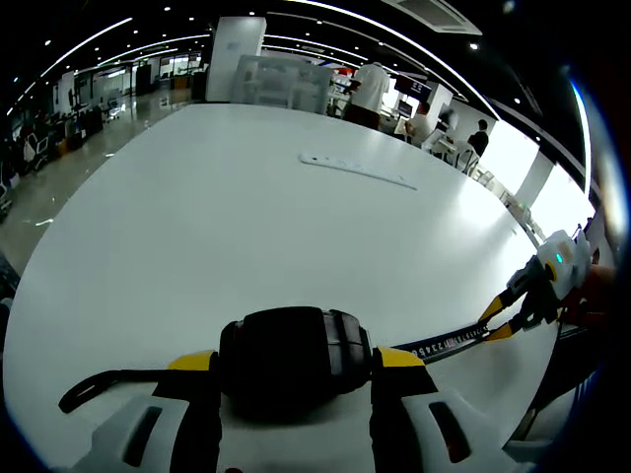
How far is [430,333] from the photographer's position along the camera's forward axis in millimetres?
188

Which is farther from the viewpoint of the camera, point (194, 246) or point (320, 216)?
point (320, 216)

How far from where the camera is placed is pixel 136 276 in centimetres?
15.5

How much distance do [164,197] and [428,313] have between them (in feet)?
1.202

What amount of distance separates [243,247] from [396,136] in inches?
147.82

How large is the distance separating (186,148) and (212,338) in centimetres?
36.6

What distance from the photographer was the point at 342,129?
0.649 meters

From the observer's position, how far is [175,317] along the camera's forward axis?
0.477 ft

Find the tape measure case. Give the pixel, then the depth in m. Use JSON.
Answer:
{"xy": [294, 360], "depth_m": 0.074}

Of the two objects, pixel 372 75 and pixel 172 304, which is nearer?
pixel 172 304

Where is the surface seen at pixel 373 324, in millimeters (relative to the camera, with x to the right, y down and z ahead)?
(67, 73, 185)

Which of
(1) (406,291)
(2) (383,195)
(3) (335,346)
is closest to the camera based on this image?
(3) (335,346)

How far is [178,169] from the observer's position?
11.01 inches

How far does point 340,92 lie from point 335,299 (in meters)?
3.834

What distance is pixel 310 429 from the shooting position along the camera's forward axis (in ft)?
0.369

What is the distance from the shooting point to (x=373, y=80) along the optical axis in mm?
2060

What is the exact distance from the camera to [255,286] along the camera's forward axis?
186 mm

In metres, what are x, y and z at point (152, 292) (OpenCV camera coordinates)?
(-0.138, 0.040, 0.152)
